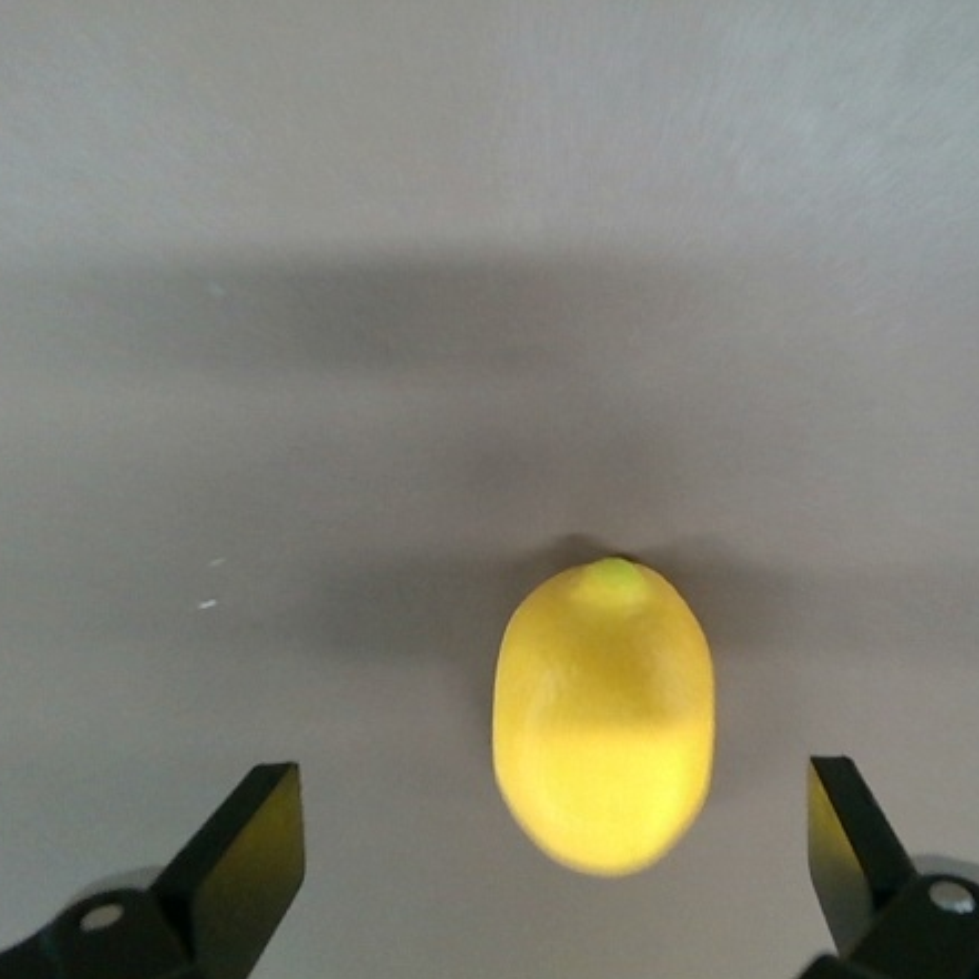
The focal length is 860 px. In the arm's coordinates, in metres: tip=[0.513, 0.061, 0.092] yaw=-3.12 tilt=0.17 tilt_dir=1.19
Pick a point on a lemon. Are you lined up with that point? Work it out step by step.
Lemon: at (602, 691)
Going straight down, the gripper lands at: (578, 652)
Offset right in the picture ≈ 0.006 m
Offset up in the picture ≈ -0.008 m
Picture right, in the arm's axes = (cos(yaw), sin(yaw)) = (cos(-3.12), sin(-3.12)) = (-1.000, -0.022)
Picture up, in the arm's axes = (-sin(yaw), cos(yaw)) = (0.022, -1.000)
Move = offset right × picture right + offset up × picture up = 0.006 × (-1.000, -0.022) + (-0.008) × (0.022, -1.000) = (-0.006, 0.008) m
New position = tip + move = (0.513, 0.061) + (-0.006, 0.008) = (0.507, 0.069) m
Distance to move = √((-0.006)² + 0.008²) = 0.010 m
Lined up (within 0.02 m)? 0.010 < 0.02, so yes
